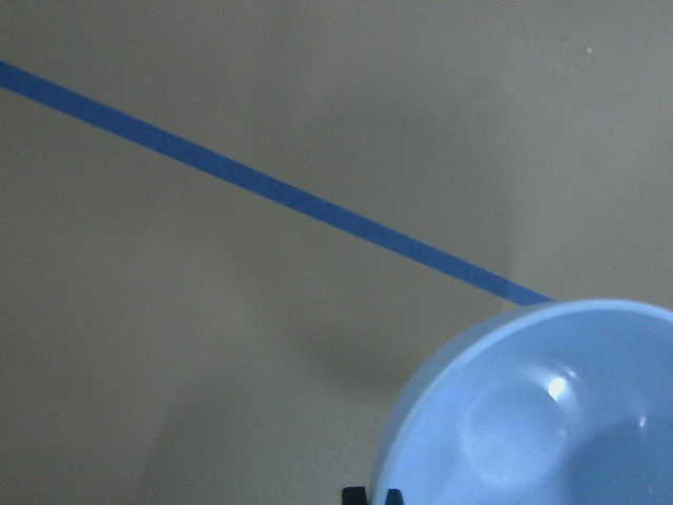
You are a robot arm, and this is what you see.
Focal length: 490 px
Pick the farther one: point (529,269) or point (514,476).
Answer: point (529,269)
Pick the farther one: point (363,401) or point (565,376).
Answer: point (363,401)
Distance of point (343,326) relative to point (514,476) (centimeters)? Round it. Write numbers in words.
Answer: ten centimetres
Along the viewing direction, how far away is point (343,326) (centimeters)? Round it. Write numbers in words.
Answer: twenty-four centimetres
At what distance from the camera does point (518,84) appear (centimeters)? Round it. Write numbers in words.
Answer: twenty-four centimetres
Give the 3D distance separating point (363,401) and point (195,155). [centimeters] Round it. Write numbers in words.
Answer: fourteen centimetres
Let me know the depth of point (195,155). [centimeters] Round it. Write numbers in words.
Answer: twenty-two centimetres
